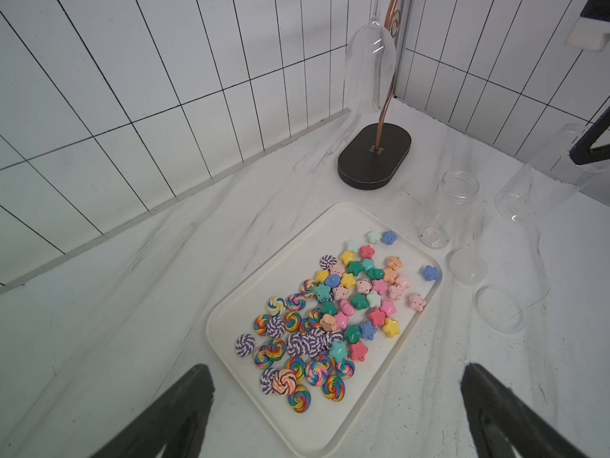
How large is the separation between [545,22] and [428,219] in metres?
0.44

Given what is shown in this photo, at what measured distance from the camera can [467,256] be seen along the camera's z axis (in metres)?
0.40

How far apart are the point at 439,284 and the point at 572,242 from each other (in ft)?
0.91

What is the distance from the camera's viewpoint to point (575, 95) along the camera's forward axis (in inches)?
18.46

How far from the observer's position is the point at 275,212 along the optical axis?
475 millimetres

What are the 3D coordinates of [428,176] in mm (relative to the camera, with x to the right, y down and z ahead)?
(261, -102, 515)

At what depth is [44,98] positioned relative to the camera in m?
0.36

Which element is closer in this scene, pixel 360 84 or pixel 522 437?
pixel 522 437

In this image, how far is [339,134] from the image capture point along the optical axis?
60.8 cm

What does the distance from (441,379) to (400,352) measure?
0.181 feet

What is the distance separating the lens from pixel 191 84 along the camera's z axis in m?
0.45

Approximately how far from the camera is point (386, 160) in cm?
52.1

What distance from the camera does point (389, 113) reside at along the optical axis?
25.94 inches

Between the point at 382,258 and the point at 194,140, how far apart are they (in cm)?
39.2

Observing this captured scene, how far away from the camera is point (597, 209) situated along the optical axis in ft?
1.46

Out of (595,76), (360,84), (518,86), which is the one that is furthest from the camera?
(518,86)

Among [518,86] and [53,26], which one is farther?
[518,86]

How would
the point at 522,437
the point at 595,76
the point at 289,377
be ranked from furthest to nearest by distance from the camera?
the point at 595,76
the point at 289,377
the point at 522,437

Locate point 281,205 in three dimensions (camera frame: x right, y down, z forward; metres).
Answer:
(-0.039, -0.040, 0.484)

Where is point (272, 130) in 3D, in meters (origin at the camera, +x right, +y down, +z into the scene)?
(-0.069, -0.208, 0.595)

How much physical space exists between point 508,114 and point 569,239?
327 mm

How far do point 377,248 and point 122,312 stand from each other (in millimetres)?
379

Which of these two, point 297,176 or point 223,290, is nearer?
point 223,290
